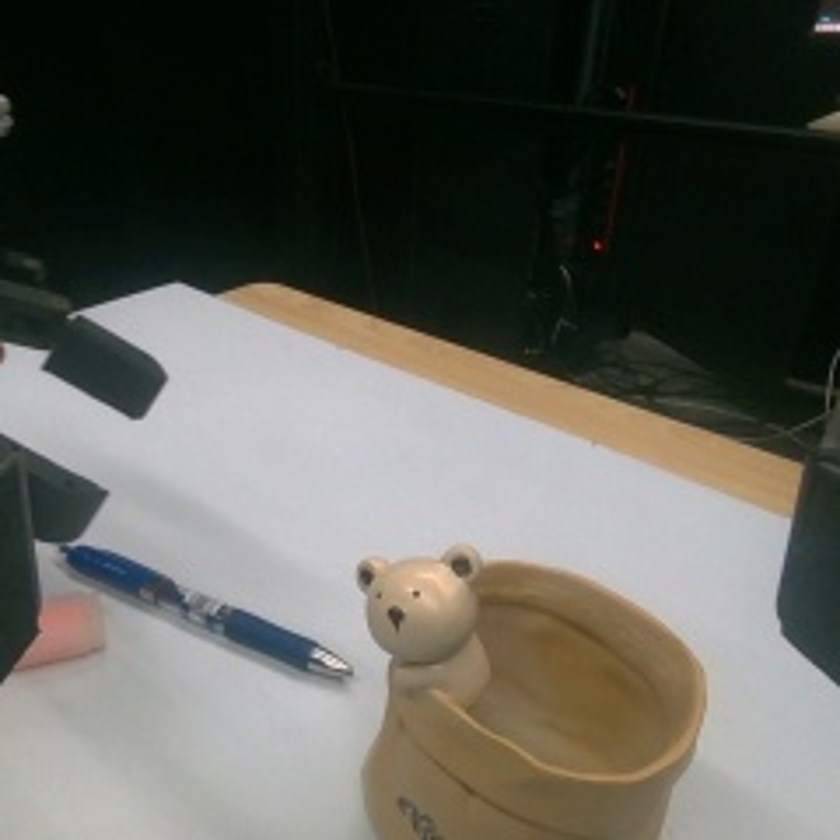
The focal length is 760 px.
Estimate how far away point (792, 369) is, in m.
1.625
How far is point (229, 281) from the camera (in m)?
1.431
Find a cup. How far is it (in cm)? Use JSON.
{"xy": [561, 736], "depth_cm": 24.0}
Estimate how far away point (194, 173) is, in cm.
129.2
